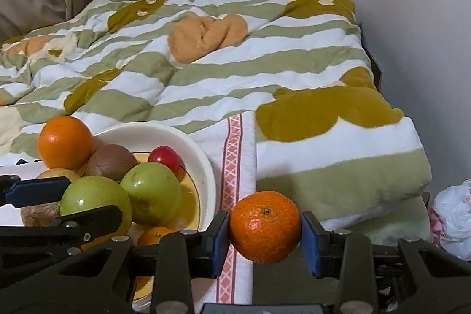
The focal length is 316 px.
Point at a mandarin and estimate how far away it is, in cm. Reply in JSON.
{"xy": [265, 232], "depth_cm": 12.7}
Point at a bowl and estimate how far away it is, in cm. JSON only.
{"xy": [204, 167], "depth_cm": 26.2}
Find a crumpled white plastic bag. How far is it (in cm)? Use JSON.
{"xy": [465, 218], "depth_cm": 49.4}
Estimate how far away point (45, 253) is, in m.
0.111
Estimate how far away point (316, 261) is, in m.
0.100
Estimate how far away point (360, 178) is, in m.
0.407
